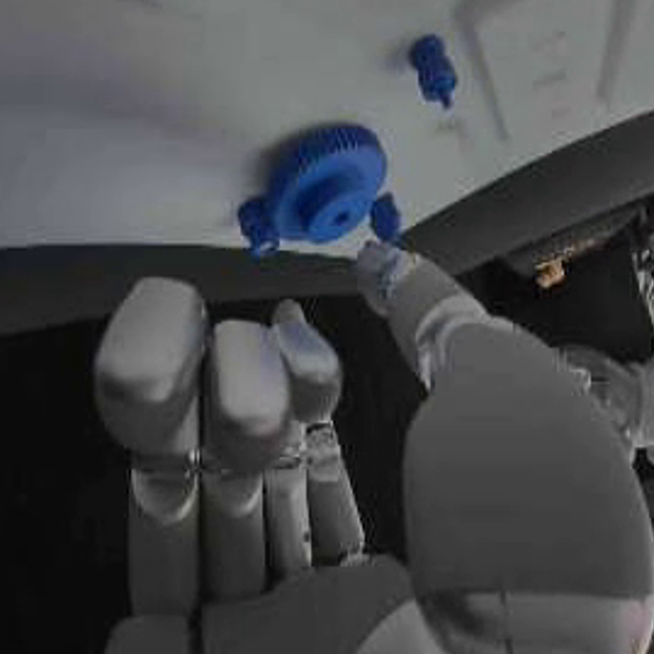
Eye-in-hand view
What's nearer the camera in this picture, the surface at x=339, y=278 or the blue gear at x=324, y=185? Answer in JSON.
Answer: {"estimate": "blue gear at x=324, y=185"}
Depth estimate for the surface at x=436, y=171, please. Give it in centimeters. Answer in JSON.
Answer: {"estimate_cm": 19.6}
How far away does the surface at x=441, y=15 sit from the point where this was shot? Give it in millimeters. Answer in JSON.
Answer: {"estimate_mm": 89}
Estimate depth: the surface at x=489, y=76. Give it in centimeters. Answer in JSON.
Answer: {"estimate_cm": 11.2}
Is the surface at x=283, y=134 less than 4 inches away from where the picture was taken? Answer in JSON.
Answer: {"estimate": false}
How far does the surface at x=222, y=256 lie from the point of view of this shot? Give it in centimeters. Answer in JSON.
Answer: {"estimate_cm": 22.8}
